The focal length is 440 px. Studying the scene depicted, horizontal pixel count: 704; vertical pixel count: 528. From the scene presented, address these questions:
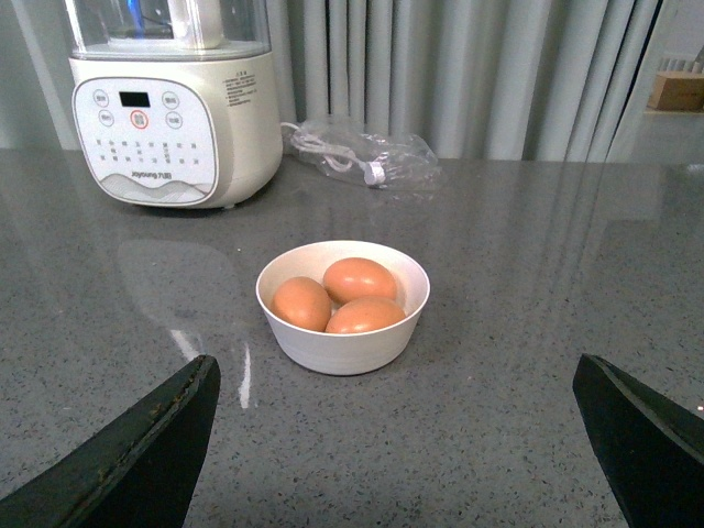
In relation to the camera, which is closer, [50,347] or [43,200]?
[50,347]

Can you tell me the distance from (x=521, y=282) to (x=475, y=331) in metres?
0.092

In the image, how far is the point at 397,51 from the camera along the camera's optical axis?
0.640 meters

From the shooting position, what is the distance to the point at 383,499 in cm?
21.8

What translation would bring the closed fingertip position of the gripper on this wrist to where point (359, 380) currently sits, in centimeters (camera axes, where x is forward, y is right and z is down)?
(18.7, -0.4, 5.0)

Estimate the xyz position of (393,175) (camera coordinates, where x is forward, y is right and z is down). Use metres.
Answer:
(0.579, 0.053, -0.124)

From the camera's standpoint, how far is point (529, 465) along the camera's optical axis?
235 mm

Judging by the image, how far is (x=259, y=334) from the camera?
0.327 metres

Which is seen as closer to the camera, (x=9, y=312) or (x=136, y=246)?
(x=9, y=312)

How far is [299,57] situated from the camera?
66.3 centimetres

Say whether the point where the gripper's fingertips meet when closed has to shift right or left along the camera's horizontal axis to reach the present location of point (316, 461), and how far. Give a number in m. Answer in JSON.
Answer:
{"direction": "left", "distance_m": 0.028}

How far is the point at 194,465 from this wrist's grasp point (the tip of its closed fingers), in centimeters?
4.6

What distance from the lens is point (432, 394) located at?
278 mm

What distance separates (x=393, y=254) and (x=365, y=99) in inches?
16.97

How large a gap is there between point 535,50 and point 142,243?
0.591 meters

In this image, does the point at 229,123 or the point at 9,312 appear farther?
the point at 229,123

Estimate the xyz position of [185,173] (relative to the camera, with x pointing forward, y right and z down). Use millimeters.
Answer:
(460, -177, -102)

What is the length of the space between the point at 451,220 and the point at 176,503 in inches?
18.13

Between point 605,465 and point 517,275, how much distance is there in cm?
33.1

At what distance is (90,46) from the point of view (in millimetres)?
437

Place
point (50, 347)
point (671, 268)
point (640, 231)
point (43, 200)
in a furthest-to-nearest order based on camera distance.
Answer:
point (43, 200) → point (640, 231) → point (671, 268) → point (50, 347)

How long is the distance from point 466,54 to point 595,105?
0.706 feet

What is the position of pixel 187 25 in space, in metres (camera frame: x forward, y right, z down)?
(0.435, -0.166, -0.245)

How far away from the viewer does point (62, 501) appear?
6.1 centimetres

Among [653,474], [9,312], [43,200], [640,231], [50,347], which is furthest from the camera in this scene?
[43,200]

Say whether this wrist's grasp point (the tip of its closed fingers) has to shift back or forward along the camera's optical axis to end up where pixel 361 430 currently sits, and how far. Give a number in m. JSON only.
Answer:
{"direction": "forward", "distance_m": 0.153}

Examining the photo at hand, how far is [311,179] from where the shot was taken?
62.0 cm
